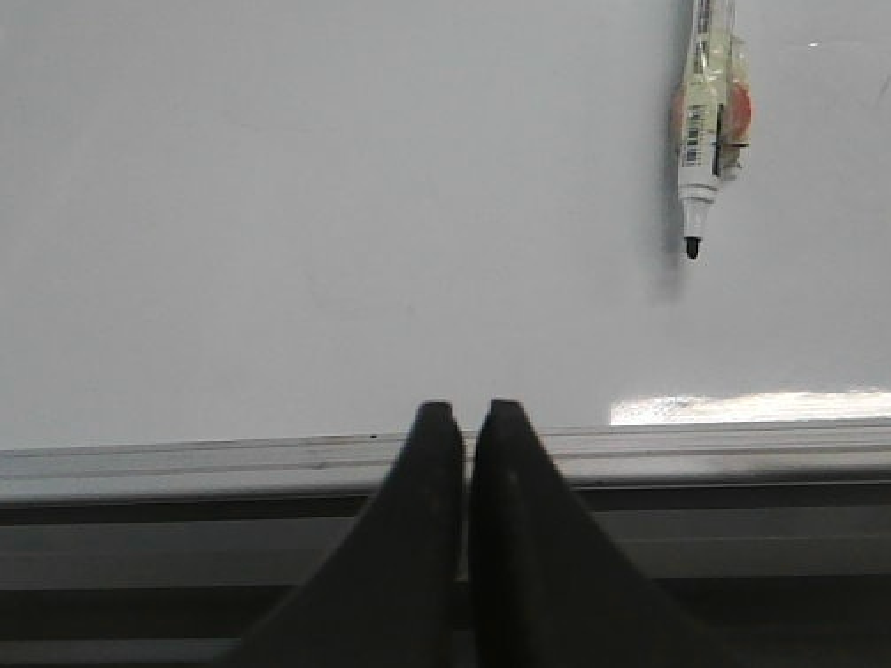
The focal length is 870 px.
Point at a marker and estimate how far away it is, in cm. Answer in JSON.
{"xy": [705, 82], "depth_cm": 32.9}
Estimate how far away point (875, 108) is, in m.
0.34
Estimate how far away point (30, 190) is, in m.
0.36
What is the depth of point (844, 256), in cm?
32.7
